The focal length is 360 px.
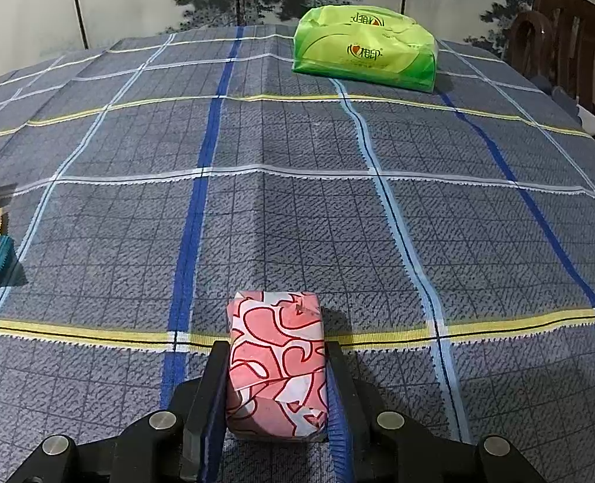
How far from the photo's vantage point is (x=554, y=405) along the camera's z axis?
0.110 meters

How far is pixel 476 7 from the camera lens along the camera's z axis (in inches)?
34.90

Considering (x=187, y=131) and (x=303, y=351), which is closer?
(x=303, y=351)

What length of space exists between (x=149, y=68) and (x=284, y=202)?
28.5cm

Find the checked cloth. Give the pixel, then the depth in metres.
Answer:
(507, 243), 0.173 metres

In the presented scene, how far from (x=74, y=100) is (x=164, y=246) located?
261 millimetres

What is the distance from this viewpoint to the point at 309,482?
9.6 centimetres

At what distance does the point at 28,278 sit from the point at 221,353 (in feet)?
0.396

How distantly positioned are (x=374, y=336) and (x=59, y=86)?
443 mm

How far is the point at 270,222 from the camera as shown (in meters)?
0.175

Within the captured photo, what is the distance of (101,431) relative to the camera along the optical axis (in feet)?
0.333

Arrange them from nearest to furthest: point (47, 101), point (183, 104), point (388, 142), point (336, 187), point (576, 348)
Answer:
point (576, 348)
point (336, 187)
point (388, 142)
point (183, 104)
point (47, 101)

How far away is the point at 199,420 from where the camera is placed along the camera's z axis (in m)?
0.073

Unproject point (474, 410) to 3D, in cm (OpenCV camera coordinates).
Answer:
(6.7, 6.2, 11.2)

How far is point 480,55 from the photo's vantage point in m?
0.455

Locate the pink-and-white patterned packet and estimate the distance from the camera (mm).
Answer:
(277, 366), 103 mm

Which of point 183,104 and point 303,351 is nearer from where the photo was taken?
point 303,351

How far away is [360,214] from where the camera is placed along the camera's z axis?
18.3 centimetres

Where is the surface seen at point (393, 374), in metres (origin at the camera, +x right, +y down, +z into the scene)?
(0.036, 0.048, 0.123)
